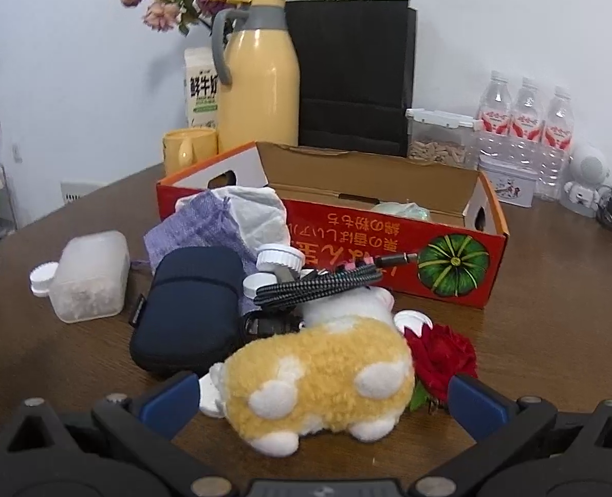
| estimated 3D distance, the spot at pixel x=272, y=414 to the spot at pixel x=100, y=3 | 1.266 m |
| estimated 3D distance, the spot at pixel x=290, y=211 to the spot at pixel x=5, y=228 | 1.919 m |
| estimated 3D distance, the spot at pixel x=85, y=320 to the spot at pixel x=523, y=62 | 0.787 m |
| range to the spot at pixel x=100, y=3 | 0.874 m |
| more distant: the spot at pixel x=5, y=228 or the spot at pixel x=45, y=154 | The spot at pixel x=5, y=228 |
